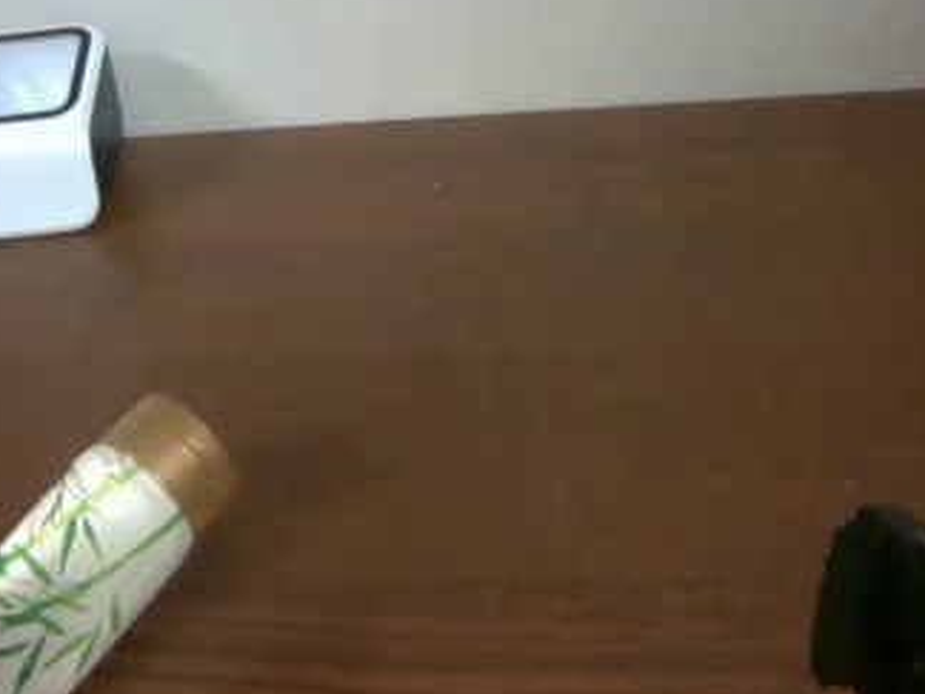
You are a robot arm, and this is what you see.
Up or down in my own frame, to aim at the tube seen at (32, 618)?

down

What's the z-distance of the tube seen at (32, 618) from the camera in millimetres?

260 millimetres

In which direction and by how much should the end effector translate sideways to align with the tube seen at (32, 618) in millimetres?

92 millimetres left

